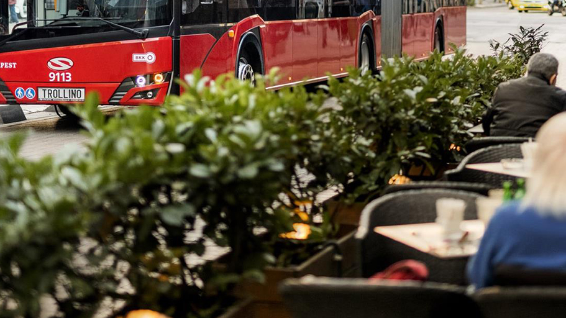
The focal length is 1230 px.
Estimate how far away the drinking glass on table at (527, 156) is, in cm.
660.2
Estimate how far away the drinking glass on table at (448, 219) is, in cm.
494.9
